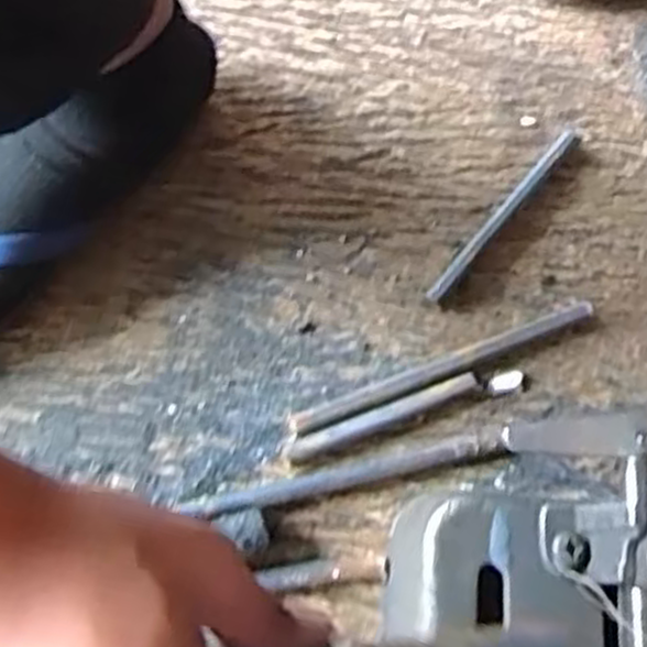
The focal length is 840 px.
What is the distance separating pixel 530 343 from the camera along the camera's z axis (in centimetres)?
51.8

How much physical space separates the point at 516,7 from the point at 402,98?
0.371 ft

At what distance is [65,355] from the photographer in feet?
1.601

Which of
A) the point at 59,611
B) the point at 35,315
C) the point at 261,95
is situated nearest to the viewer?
the point at 59,611

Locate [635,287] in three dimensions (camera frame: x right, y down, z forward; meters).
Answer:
(0.195, -0.023, 0.538)

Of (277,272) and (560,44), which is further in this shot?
(560,44)

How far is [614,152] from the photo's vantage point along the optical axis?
1.835 ft

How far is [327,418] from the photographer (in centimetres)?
49.1

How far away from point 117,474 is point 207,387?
6.9 centimetres

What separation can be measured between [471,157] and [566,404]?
166 mm

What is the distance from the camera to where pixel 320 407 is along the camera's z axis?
19.58 inches

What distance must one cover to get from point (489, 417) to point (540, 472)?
43mm

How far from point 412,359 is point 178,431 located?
0.471 feet

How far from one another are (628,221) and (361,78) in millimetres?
197

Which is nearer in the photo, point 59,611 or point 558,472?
point 59,611

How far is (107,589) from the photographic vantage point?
22.8cm

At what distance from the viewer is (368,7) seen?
571mm

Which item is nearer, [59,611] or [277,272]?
[59,611]

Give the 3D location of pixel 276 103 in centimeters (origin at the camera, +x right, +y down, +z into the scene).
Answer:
(-3.1, -14.5, 54.6)

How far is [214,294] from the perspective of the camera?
0.508 metres

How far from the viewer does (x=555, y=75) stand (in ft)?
1.868

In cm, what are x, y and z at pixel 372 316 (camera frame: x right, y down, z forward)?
(3.0, -0.5, 51.7)

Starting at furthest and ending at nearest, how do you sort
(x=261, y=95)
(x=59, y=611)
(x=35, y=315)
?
(x=261, y=95) > (x=35, y=315) > (x=59, y=611)
